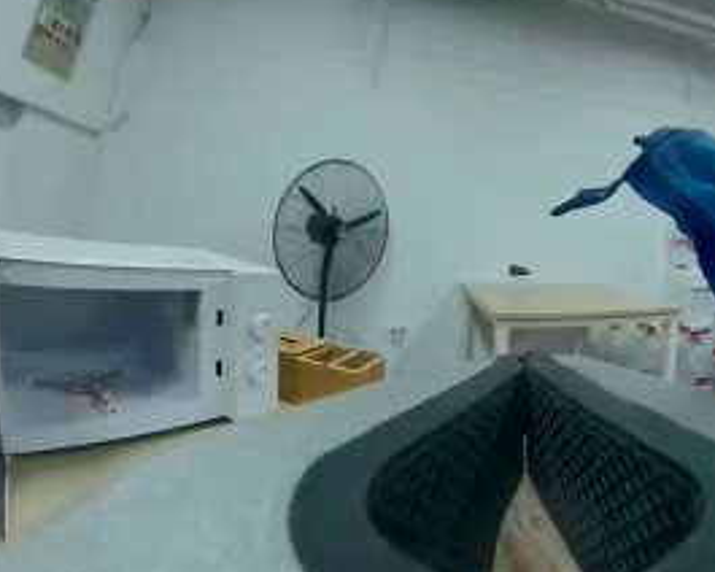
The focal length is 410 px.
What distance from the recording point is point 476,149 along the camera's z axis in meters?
2.536

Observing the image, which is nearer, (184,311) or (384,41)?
(184,311)

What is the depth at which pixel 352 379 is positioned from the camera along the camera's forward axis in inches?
30.20

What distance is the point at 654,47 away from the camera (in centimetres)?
227.8

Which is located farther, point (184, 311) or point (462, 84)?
point (462, 84)

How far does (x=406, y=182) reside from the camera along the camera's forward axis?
2602 mm

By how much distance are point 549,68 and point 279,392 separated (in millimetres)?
2756

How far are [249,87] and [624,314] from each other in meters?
2.601

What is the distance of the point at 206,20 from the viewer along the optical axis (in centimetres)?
255.0

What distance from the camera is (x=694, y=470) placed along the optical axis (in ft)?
0.170

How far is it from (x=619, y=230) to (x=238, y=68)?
2934mm

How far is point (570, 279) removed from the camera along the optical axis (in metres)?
2.621

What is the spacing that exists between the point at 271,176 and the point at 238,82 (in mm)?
680

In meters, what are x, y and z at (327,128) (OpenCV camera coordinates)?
(-0.231, -0.994, 2.589)

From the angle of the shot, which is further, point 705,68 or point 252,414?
point 705,68

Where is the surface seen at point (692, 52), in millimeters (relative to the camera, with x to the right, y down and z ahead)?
(2752, -1868, 2244)

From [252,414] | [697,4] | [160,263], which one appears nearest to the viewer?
[160,263]

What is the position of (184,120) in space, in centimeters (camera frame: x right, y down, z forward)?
(-119.6, -101.0, 264.7)

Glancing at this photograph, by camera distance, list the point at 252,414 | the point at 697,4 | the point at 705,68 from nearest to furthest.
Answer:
the point at 252,414 < the point at 697,4 < the point at 705,68

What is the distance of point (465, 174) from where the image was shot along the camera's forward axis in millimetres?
2564

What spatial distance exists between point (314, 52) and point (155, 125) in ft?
3.854

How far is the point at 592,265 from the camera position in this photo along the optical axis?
2.598 m

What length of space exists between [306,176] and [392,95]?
92.3cm
